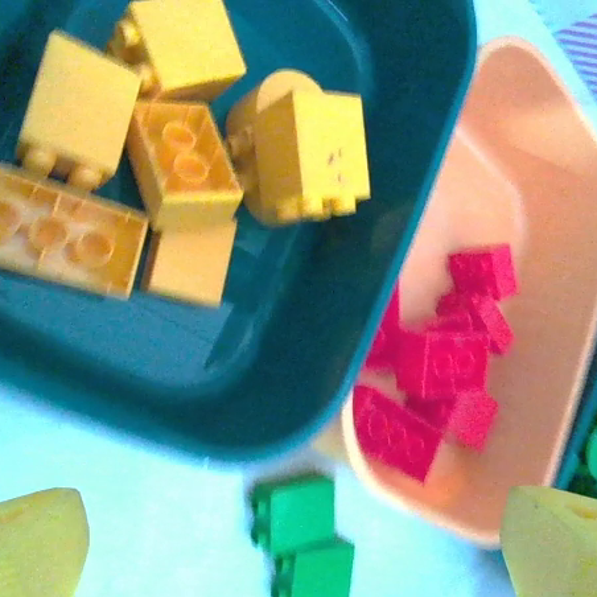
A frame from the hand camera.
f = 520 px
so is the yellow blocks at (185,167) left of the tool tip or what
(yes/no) Yes
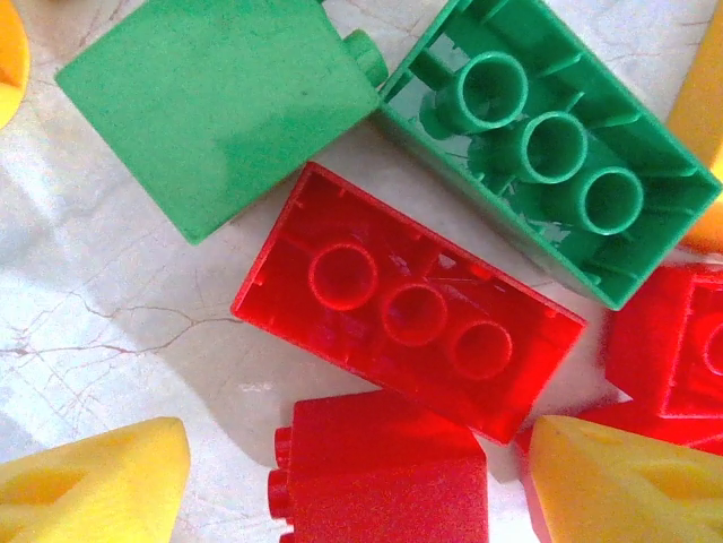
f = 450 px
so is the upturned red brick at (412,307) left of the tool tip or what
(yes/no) No
